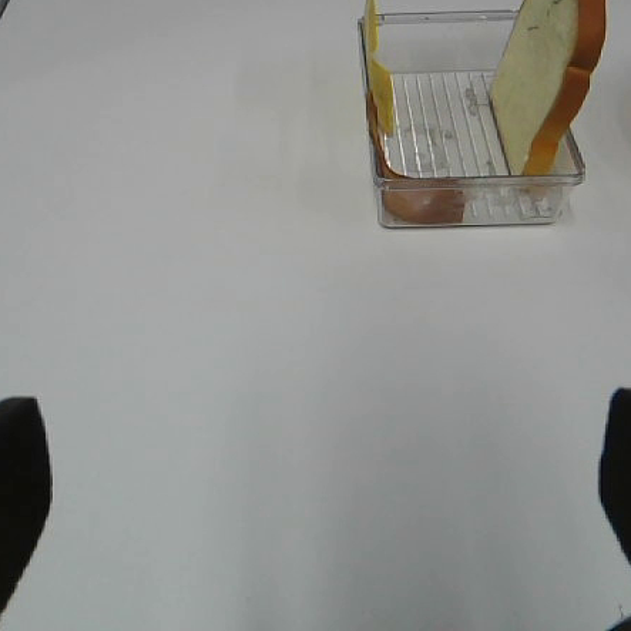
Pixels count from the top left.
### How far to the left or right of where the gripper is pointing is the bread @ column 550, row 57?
14.9 centimetres to the right

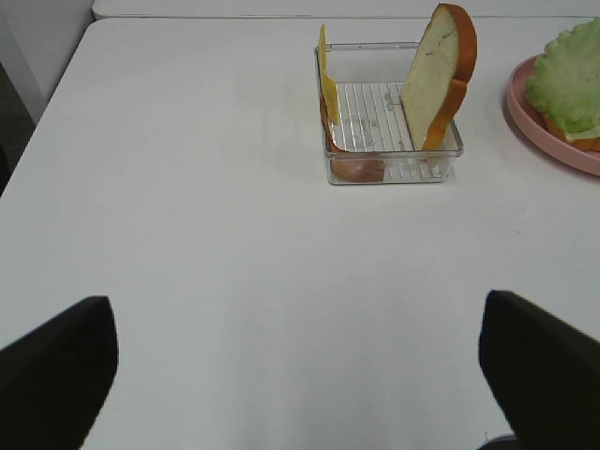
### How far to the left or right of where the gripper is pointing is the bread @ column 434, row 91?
14.1 centimetres to the right

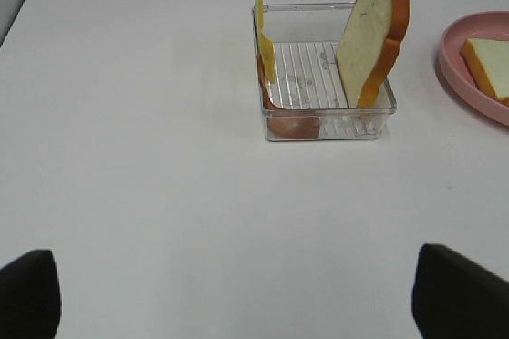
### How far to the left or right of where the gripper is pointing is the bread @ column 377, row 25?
14.4 centimetres to the right

